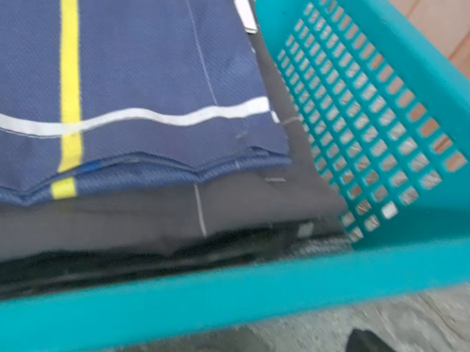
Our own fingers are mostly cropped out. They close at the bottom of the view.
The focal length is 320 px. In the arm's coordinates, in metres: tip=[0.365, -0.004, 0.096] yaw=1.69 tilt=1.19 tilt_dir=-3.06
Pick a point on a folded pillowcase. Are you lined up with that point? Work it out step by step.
Folded pillowcase: at (19, 69)
Going straight down, the gripper lands at: (210, 349)
Gap right in the picture ≈ -0.096 m
Gap up in the picture ≈ 0.113 m
Picture right, in the arm's axes = (cos(yaw), sin(yaw)) = (cos(1.69), sin(1.69)) = (-0.119, 0.993)
Picture up, in the arm's axes = (-sin(yaw), cos(yaw)) = (-0.993, -0.119)
Move = gap right · picture right + gap up · picture up = -0.096 · (-0.119, 0.993) + 0.113 · (-0.993, -0.119) = (-0.101, -0.109) m
New position = tip + move = (0.365, -0.004) + (-0.101, -0.109) = (0.264, -0.113) m
Distance to move = √((-0.101)² + (-0.109)²) = 0.149 m
Lined up (within 0.02 m)? 0.149 ≥ 0.02, so no
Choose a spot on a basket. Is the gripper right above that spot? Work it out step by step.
Basket: at (159, 308)
Going straight down, the gripper lands at: (210, 349)
Gap right in the picture ≈ -0.015 m
Gap up in the picture ≈ 0.004 m
Picture right, in the arm's axes = (cos(yaw), sin(yaw)) = (cos(1.69), sin(1.69)) = (-0.119, 0.993)
Picture up, in the arm's axes = (-sin(yaw), cos(yaw)) = (-0.993, -0.119)
Move = gap right · picture right + gap up · picture up = -0.015 · (-0.119, 0.993) + 0.004 · (-0.993, -0.119) = (-0.002, -0.015) m
New position = tip + move = (0.365, -0.004) + (-0.002, -0.015) = (0.363, -0.019) m
Distance to move = √((-0.002)² + (-0.015)²) = 0.015 m
Lined up (within 0.02 m)? 0.015 < 0.02, so yes
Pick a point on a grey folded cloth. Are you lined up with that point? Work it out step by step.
Grey folded cloth: at (109, 224)
Going straight down, the gripper lands at: (210, 349)
Gap right in the picture ≈ -0.042 m
Gap up in the picture ≈ 0.048 m
Picture right, in the arm's axes = (cos(yaw), sin(yaw)) = (cos(1.69), sin(1.69)) = (-0.119, 0.993)
Picture up, in the arm's axes = (-sin(yaw), cos(yaw)) = (-0.993, -0.119)
Move = gap right · picture right + gap up · picture up = -0.042 · (-0.119, 0.993) + 0.048 · (-0.993, -0.119) = (-0.043, -0.047) m
New position = tip + move = (0.365, -0.004) + (-0.043, -0.047) = (0.322, -0.051) m
Distance to move = √((-0.043)² + (-0.047)²) = 0.064 m
Lined up (within 0.02 m)? 0.064 ≥ 0.02, so no
